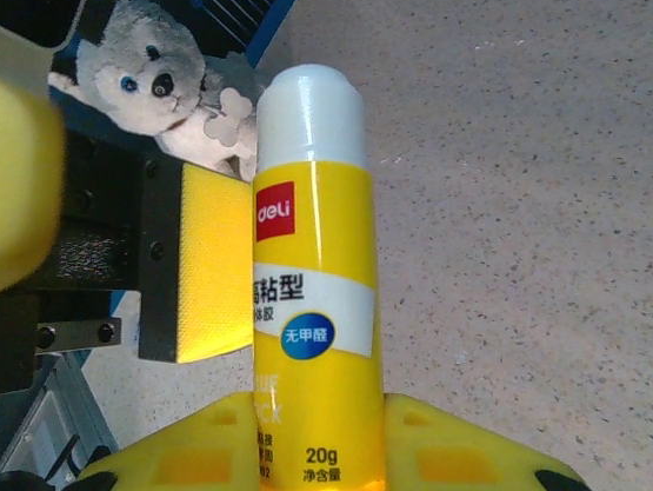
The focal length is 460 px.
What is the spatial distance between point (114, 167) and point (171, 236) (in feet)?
0.086

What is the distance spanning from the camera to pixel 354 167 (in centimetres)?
8.8

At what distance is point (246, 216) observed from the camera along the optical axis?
5.02 inches

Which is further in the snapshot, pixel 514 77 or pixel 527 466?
pixel 514 77

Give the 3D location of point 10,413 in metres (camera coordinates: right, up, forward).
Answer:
(-0.461, -0.245, 0.652)

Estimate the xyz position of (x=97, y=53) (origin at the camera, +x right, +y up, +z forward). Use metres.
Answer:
(-0.196, 0.164, 0.387)

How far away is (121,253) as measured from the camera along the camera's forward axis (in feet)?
0.448

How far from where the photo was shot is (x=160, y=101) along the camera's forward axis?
0.404 m

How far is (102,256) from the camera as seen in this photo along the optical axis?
0.131 metres

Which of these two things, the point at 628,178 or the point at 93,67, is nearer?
the point at 628,178

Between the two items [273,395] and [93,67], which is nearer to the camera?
[273,395]

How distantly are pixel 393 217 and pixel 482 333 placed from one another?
12.7cm

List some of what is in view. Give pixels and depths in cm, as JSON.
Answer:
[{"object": "plush dog", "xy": [151, 77], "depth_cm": 39.3}]

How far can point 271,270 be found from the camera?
0.273ft

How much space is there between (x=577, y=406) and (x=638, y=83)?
0.705 feet

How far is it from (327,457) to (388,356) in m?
0.278

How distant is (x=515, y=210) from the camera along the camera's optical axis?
326mm

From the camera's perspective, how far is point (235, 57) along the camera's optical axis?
0.566 meters
